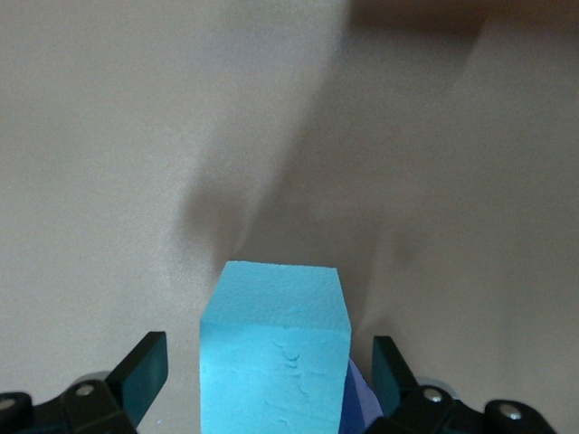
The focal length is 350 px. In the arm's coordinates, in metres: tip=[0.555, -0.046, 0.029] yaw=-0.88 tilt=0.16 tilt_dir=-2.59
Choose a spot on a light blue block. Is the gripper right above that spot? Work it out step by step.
Light blue block: pixel (276, 330)
Spot straight below the gripper: (270, 353)
Error right in the picture ≈ 0.006 m
Error up in the picture ≈ 0.029 m
Picture right, in the arm's axes = (cos(yaw), sin(yaw)) = (cos(-0.88), sin(-0.88)) = (0.637, -0.771)
Picture up, in the arm's axes = (-sin(yaw), cos(yaw)) = (0.771, 0.637)
Move = error right * picture right + error up * picture up = 0.006 * (0.637, -0.771) + 0.029 * (0.771, 0.637) = (0.026, 0.014) m
New position = tip + move = (0.555, -0.046) + (0.026, 0.014) = (0.581, -0.032) m
Distance to move = sqrt(0.026^2 + 0.014^2) = 0.030 m
Lined up (within 0.02 m)? 0.030 >= 0.02, so no
